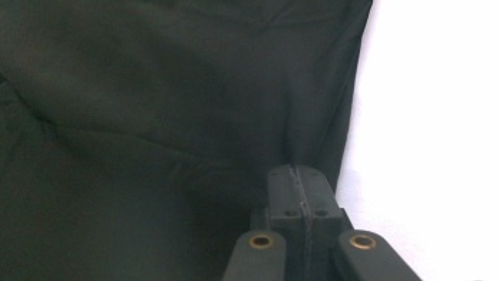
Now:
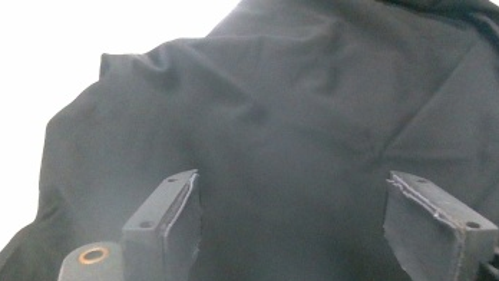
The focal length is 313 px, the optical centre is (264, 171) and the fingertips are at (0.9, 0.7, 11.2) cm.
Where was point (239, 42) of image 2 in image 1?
out of view
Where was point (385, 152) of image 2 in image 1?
[273, 22]
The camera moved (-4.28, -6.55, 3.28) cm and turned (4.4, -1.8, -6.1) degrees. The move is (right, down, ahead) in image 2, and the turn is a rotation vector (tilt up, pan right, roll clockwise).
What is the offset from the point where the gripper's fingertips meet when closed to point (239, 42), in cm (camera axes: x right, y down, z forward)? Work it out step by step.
Same point in image 1: out of view, so can't triangulate
Depth by eye ~ 22.0 cm
Right of the camera = (x - centre x) * depth / focal length = (239 - 264) * 22.0 / 313 = -1.8 cm
Down from the camera = (y - centre y) * depth / focal length = (42 - 171) * 22.0 / 313 = -9.1 cm
Offset = (right, down, depth) - fingertips = (-1.8, -9.1, 22.0) - (0.9, 0.7, 11.2) = (-2.7, -9.8, 10.8) cm
Between the fingers? no
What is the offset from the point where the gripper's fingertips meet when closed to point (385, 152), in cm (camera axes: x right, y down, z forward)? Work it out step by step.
Same point in image 1: (273, 22)
Lens distortion: small
With the camera's turn undone = (273, 22) rotated by (-4.4, 1.8, 6.1) degrees = (296, 52)
Parallax in y = 52 - 152 = -100 px
Pixels from centre = 52 - 171 = -119 px
Depth = (focal length * move down - pixels from centre * move ahead) / parallax = (313 * (-6.55) - (-119) * 3.28) / (-100) = (-2050.15 - (-390.32)) / (-100) = -1659.83 / (-100) = 16.6 cm
Right of the camera = (x - centre x) * depth / focal length = (385 - 264) * 16.6 / 313 = 6.4 cm
Down from the camera = (y - centre y) * depth / focal length = (152 - 171) * 16.6 / 313 = -1.0 cm
Offset = (right, down, depth) - fingertips = (6.4, -1.0, 16.6) - (0.9, 0.7, 11.2) = (5.5, -1.7, 5.4) cm
Between the fingers? no
